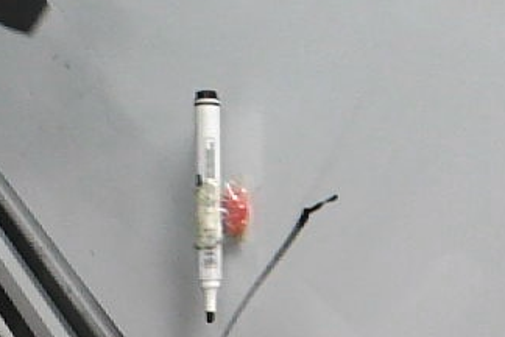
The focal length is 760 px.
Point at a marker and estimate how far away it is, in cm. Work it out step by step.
Pixel: (208, 105)
Opposite edges: (207, 91), (210, 322)
Apparent span = sqrt((210 - 207)**2 + (322 - 91)**2) = 231 px
Physical span ~ 13.6 cm
Distance = focal length * physical span / apparent span = 760 * 13.6 / 231 = 44.7 cm
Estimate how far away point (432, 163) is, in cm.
36.9
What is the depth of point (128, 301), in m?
0.54
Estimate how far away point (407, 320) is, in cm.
38.5
